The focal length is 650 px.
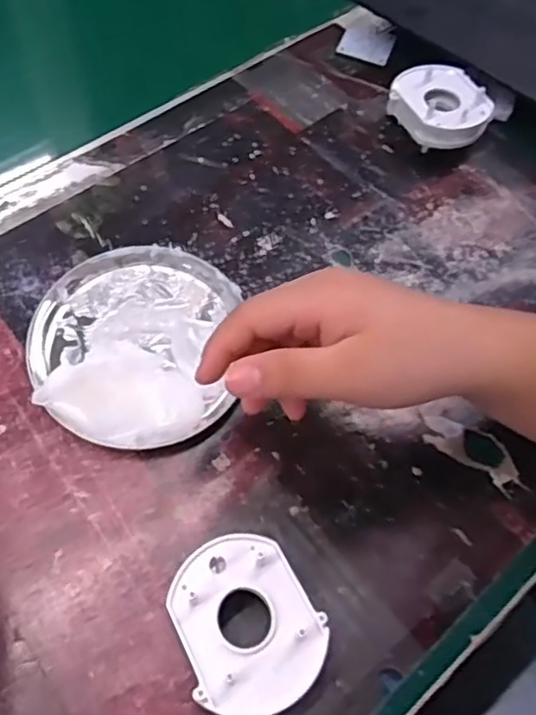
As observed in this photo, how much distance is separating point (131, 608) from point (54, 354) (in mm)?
146

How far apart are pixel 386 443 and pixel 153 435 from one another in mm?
129

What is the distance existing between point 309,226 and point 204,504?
0.651 feet

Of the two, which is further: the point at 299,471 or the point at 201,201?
the point at 201,201

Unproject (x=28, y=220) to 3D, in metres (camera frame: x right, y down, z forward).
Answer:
(-0.163, -0.093, 0.421)

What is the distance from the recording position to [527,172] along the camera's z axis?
484 mm

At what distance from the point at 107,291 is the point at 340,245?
0.156 meters

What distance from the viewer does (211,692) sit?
0.288m

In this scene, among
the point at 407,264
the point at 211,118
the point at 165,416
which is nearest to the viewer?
the point at 165,416

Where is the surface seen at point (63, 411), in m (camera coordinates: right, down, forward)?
(-0.111, 0.029, 0.348)

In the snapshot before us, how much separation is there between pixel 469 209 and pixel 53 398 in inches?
12.08

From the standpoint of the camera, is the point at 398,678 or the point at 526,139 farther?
the point at 526,139

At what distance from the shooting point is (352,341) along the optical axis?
274 mm

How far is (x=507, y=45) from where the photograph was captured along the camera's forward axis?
19.97 inches

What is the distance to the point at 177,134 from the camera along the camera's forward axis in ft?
1.537

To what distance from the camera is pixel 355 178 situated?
46.3 centimetres

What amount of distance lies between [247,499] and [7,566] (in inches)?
4.92

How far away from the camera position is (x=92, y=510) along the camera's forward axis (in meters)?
0.343

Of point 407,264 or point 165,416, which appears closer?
point 165,416

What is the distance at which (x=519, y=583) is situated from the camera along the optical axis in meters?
0.350

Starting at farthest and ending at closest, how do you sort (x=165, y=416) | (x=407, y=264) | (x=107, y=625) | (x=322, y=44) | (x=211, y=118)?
1. (x=322, y=44)
2. (x=211, y=118)
3. (x=407, y=264)
4. (x=165, y=416)
5. (x=107, y=625)

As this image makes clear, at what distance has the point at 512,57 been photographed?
0.502 m

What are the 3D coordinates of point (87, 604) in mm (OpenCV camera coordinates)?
(-88, 118, 323)
